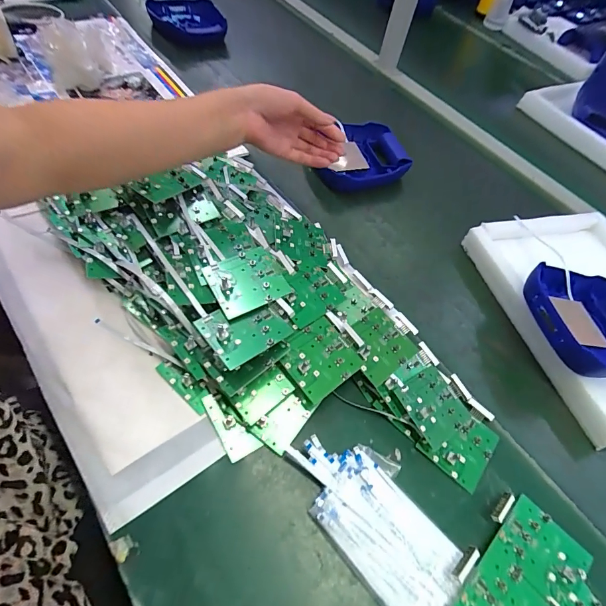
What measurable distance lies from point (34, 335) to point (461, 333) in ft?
1.757

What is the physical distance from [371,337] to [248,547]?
25.1 cm

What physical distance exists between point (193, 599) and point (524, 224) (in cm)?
69.0

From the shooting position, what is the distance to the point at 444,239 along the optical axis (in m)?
0.646

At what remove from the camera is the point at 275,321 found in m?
0.421

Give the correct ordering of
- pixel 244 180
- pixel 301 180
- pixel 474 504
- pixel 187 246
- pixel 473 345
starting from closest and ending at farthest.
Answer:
pixel 474 504
pixel 187 246
pixel 473 345
pixel 244 180
pixel 301 180

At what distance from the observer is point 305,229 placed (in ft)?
1.859

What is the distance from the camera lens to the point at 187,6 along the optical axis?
3.665ft

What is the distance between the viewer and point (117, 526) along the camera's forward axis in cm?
34.1

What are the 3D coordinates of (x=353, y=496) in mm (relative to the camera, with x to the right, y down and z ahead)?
(50, 192, 373)

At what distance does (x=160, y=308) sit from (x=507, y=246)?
551 millimetres

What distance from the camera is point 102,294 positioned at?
0.479 metres

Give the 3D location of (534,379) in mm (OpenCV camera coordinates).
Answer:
(323, 107, 516)

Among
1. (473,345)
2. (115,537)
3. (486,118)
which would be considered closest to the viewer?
(115,537)

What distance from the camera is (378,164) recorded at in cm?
72.2

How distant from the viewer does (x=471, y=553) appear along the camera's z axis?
349 mm

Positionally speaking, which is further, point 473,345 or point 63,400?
point 473,345

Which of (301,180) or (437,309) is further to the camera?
(301,180)

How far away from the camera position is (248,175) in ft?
2.071

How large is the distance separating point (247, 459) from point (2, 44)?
916 millimetres

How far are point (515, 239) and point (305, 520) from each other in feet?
1.796

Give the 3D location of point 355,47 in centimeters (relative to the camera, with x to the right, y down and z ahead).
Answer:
(16.7, -81.4, 120.7)

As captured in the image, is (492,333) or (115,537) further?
(492,333)
